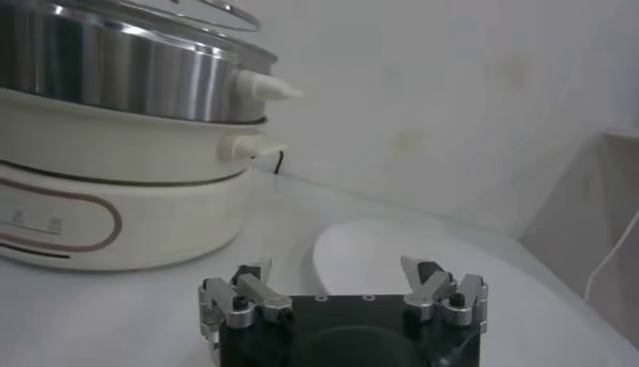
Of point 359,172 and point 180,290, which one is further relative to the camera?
point 359,172

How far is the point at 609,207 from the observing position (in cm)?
59.6

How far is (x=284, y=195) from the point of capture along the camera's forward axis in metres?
0.608

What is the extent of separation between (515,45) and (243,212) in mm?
585

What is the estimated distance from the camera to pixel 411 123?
67.6cm

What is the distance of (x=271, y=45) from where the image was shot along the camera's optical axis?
2.201 feet

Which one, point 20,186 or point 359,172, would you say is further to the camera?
point 359,172

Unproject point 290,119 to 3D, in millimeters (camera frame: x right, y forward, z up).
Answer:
(-70, 701, 144)

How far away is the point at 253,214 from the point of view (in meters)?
0.499

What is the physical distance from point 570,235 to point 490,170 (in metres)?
0.194

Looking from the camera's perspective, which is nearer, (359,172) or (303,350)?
(303,350)

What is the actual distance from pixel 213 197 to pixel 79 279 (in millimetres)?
132

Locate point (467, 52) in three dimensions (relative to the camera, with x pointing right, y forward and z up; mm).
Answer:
(277, 630, 259)

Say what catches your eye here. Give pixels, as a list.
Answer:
- plate (400, 249)

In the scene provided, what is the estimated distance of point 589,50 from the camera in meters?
0.602

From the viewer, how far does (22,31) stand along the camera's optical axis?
220mm

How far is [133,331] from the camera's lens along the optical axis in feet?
0.812

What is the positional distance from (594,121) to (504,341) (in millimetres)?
532
